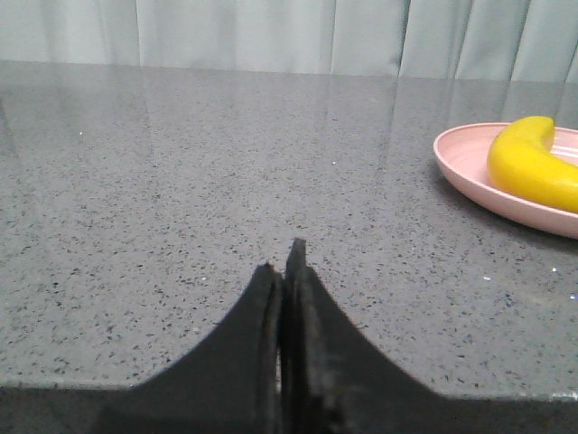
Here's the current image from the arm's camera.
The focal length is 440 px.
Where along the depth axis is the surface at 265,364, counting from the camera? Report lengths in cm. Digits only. 7.9
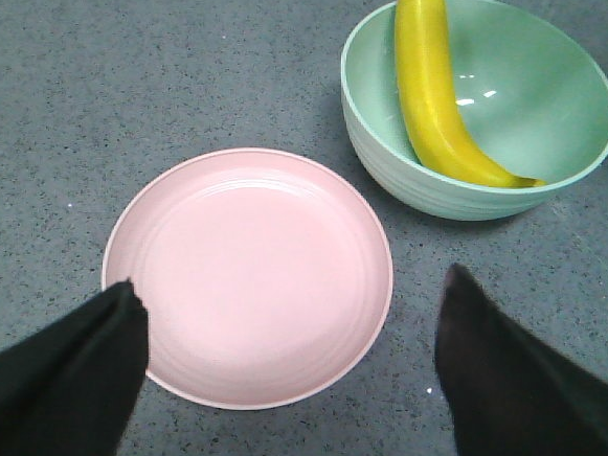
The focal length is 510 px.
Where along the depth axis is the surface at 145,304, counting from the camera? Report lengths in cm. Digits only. 35.0
